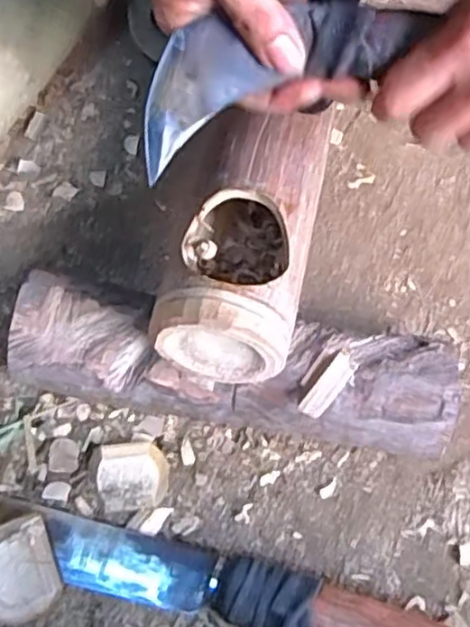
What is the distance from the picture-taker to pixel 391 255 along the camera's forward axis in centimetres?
49.3

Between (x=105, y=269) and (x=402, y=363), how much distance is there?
0.217 metres

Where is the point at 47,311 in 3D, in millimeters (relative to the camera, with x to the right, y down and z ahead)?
(-114, -2, 421)

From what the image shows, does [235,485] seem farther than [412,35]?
Yes

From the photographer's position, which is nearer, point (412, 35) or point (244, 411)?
point (412, 35)

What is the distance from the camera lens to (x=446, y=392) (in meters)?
0.398

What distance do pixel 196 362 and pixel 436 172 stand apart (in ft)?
0.838

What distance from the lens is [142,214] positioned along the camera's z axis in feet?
1.644

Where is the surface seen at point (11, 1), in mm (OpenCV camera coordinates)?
(-150, -211, 458)

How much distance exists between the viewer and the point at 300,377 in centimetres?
40.1

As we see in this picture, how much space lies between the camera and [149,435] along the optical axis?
1.460 ft

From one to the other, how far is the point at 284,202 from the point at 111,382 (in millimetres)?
152

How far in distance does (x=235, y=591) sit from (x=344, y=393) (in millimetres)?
125

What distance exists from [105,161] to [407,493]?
320 mm

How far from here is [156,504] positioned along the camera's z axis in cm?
43.0

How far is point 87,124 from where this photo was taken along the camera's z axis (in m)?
0.528

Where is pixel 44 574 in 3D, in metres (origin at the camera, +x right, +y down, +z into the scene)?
(-0.109, 0.149, 0.399)

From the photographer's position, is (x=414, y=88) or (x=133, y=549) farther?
(x=133, y=549)

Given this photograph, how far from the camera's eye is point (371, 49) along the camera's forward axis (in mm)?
313

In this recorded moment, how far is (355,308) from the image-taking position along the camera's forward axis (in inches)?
18.68

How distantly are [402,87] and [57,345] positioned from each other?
9.78 inches
